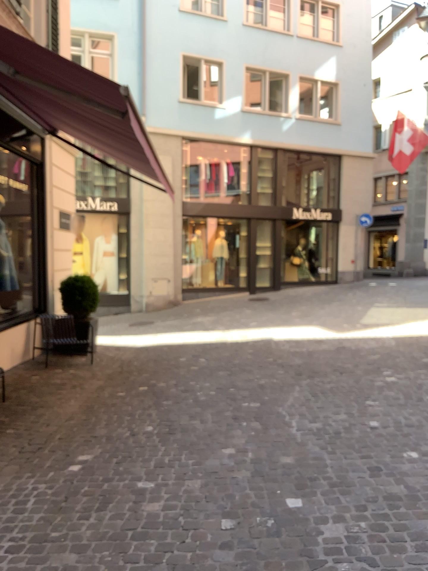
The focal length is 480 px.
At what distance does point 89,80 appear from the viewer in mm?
3551

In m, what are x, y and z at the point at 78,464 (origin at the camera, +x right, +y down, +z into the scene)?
(-0.99, 1.31, 3.49)

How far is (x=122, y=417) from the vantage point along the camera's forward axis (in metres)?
4.52

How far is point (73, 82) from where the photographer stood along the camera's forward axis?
140 inches

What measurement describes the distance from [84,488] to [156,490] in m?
0.47

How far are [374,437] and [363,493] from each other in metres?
0.97

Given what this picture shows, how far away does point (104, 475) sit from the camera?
327 centimetres

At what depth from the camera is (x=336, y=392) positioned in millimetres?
4887

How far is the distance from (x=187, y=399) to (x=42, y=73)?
10.6ft

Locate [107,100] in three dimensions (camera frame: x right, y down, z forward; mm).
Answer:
(-804, -1365, 3580)

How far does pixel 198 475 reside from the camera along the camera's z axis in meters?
3.19

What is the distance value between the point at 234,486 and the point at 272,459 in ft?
1.56

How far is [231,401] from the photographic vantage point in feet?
15.6

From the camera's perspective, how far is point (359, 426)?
3.97 meters

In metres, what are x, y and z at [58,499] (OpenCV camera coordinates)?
(-0.96, 1.32, 2.94)

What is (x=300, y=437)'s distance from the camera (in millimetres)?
3781
